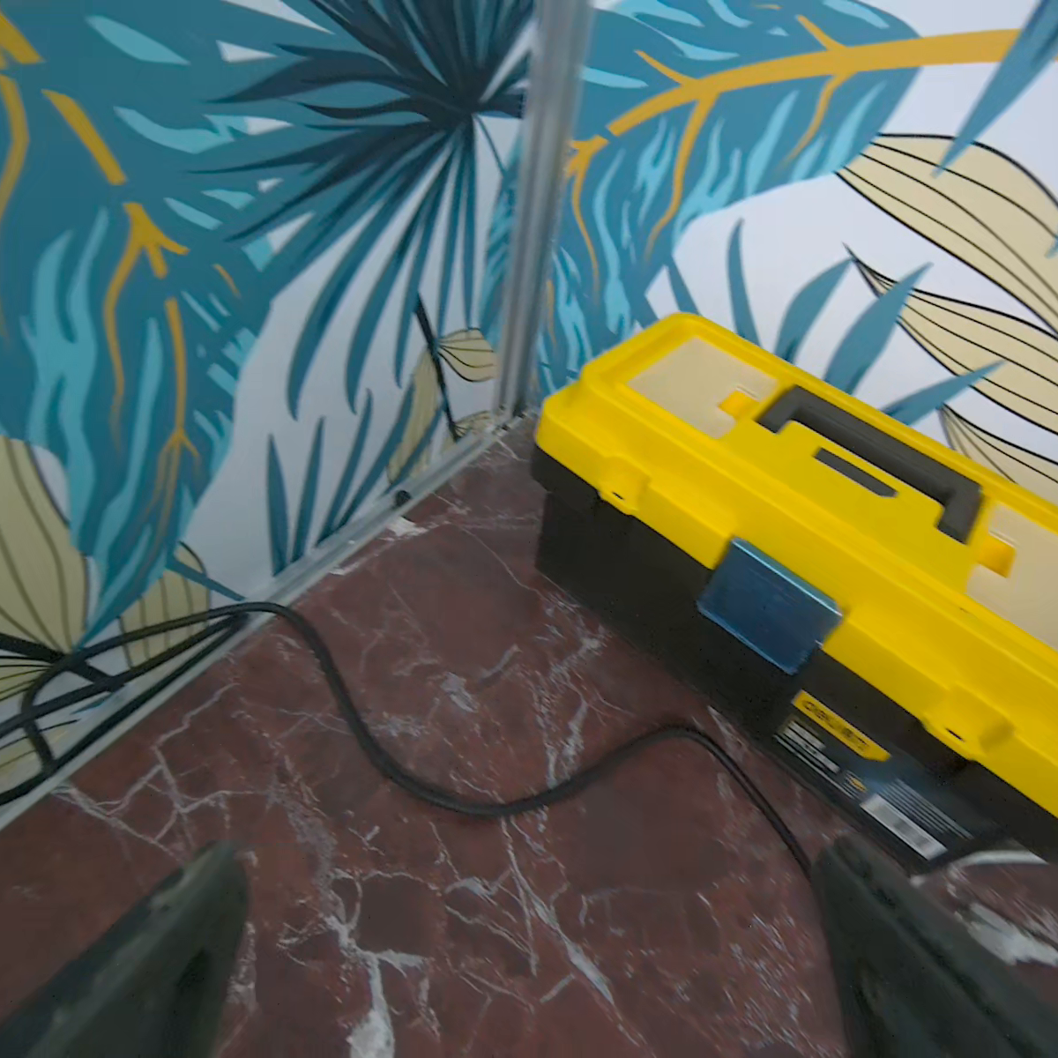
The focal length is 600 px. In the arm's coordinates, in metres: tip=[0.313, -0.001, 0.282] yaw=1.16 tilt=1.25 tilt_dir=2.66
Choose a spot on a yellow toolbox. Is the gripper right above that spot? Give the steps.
Yellow toolbox: at (914, 626)
Where the gripper would land: (414, 1049)
Offset right in the picture ~ 0.215 m
Offset up in the picture ~ 0.140 m
Picture right, in the arm's axes = (cos(yaw), sin(yaw)) = (cos(1.16), sin(1.16)) = (0.399, 0.917)
Picture up, in the arm's axes = (-sin(yaw), cos(yaw)) = (-0.917, 0.399)
Move = offset right * picture right + offset up * picture up = 0.215 * (0.399, 0.917) + 0.140 * (-0.917, 0.399) = (-0.043, 0.253) m
New position = tip + move = (0.313, -0.001) + (-0.043, 0.253) = (0.270, 0.252) m
Length of the move = sqrt((-0.043)**2 + 0.253**2) = 0.257 m
Lined up (within 0.02 m)? 0.257 >= 0.02, so no
